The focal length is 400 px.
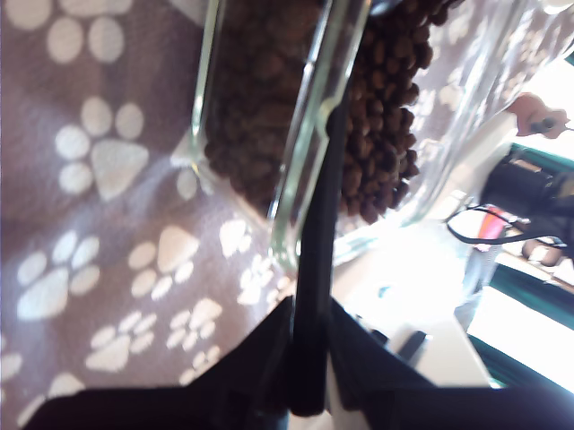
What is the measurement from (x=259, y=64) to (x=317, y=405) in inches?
4.09

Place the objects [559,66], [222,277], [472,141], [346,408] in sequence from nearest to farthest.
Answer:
[346,408], [222,277], [472,141], [559,66]

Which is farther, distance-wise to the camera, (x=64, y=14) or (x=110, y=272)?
(x=110, y=272)

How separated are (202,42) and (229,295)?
0.130 m

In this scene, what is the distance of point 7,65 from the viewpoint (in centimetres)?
9.9

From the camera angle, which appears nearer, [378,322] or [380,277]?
[380,277]

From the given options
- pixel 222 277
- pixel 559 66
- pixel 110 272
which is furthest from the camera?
pixel 559 66

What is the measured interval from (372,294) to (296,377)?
27.4 cm

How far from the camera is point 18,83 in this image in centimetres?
10.3

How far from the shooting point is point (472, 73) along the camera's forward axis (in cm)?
31.9

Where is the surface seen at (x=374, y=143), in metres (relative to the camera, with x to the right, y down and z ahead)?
(0.030, -0.029, 0.152)

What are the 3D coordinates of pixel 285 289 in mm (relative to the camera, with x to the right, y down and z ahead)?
(-5, 46, 266)

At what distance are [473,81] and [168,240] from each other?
28.2 centimetres

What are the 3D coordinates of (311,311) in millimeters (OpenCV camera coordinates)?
(5, 24, 106)

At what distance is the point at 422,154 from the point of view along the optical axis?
327 mm

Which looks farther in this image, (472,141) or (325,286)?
(472,141)

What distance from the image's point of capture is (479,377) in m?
0.702

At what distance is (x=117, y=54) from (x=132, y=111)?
18 millimetres

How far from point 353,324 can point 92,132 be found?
95mm

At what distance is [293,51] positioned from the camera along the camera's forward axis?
0.411 ft

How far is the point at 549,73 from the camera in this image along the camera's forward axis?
49.2 cm

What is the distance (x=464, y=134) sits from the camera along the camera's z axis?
0.377 meters

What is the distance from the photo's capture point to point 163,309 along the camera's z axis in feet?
0.609
